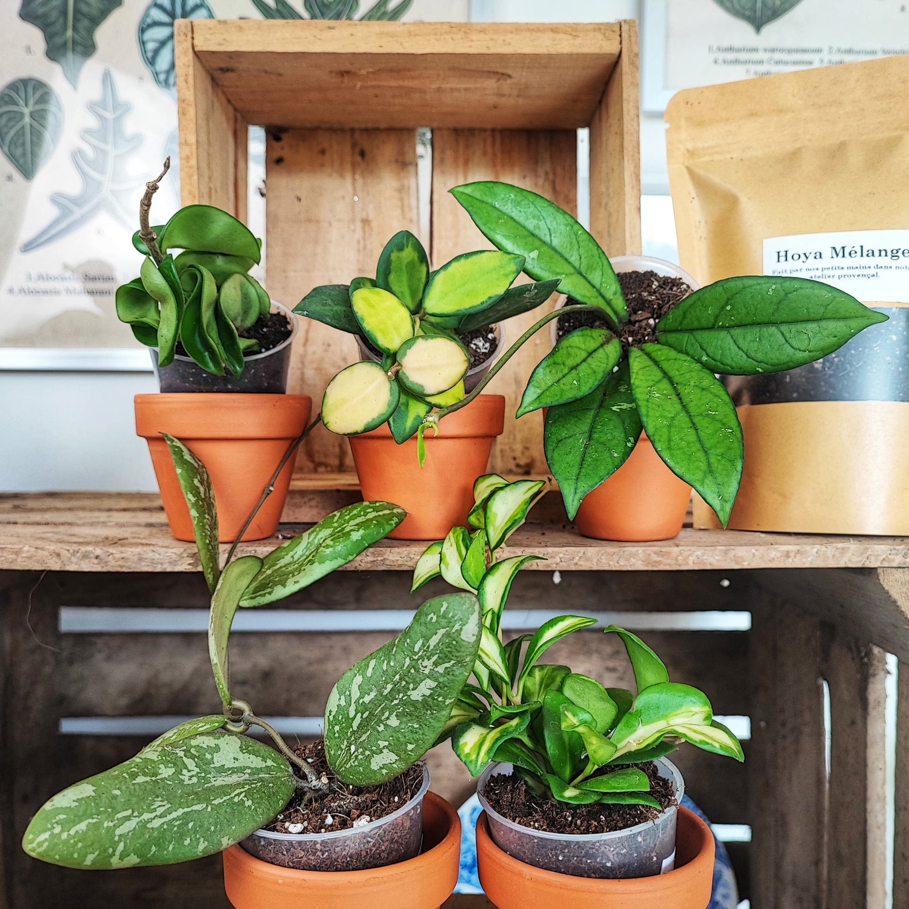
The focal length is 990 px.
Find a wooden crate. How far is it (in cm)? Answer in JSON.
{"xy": [376, 154], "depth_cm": 65.5}
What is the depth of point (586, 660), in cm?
69.0
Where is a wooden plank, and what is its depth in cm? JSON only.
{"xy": [411, 71], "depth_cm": 57.0}
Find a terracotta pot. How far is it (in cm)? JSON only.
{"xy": [225, 454], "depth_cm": 48.3}
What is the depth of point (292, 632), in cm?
69.2
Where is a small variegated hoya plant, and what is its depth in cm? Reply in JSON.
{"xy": [216, 749], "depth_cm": 41.8}
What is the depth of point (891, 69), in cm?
48.8
